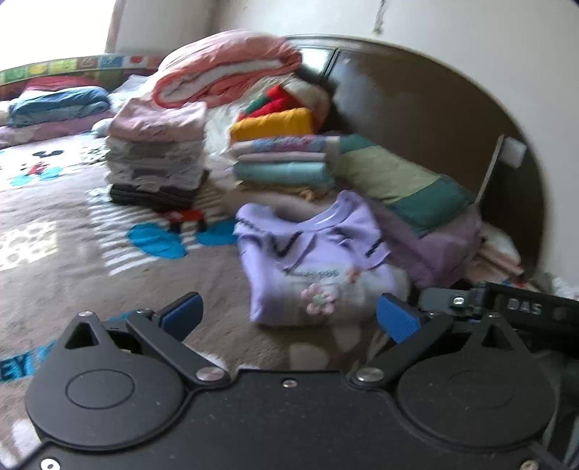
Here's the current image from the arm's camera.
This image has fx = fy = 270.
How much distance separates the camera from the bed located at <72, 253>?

12.5 inches

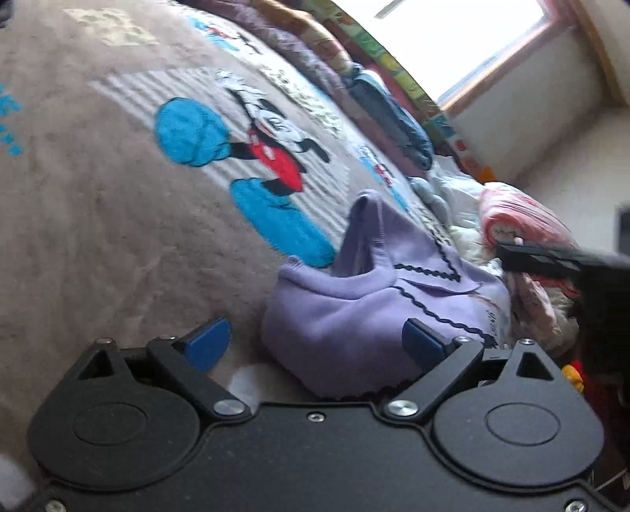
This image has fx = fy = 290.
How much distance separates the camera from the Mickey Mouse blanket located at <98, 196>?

4.3 inches

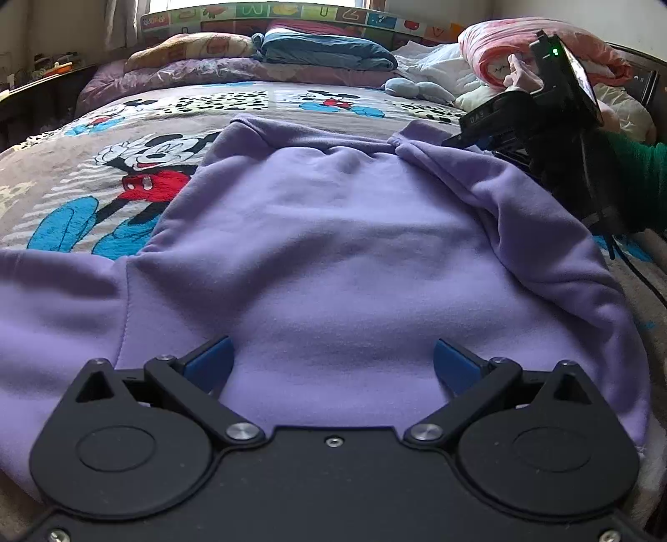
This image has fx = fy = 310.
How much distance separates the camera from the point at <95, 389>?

2.7 inches

